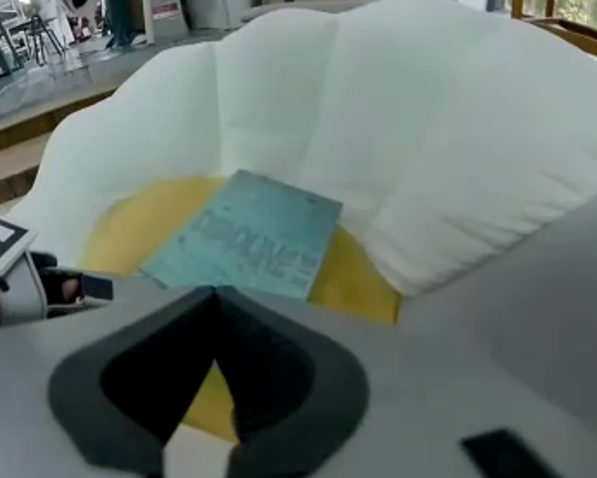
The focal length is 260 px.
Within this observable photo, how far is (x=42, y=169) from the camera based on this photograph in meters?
0.285

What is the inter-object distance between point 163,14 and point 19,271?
205.7 centimetres

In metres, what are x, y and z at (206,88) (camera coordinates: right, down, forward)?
(-0.156, -0.266, 0.392)

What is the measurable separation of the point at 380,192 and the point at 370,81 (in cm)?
16.0

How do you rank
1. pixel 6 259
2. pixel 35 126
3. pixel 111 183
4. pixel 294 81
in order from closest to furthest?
pixel 6 259 < pixel 111 183 < pixel 294 81 < pixel 35 126

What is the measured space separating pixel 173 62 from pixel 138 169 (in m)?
0.230

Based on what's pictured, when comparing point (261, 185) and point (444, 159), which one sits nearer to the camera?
point (444, 159)

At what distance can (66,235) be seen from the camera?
0.274 metres

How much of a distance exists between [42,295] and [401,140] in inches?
16.17

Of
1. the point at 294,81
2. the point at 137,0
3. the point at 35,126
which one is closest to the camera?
the point at 294,81

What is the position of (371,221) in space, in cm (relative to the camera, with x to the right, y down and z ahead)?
(10.0, -2.1, 37.3)

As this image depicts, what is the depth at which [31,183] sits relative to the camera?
0.601 meters

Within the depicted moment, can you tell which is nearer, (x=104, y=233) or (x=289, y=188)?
(x=104, y=233)

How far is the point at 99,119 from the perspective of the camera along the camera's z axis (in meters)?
0.323

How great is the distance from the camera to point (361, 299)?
32.7cm

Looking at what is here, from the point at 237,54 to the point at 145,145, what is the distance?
0.243 metres

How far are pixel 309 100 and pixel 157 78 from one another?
0.934ft

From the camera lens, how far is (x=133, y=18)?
118.4 cm

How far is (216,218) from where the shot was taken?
0.322 metres

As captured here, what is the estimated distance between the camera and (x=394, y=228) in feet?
1.143

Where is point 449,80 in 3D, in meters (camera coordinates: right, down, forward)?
(0.207, -0.182, 0.291)

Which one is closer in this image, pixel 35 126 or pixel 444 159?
pixel 444 159

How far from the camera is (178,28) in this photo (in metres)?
1.356
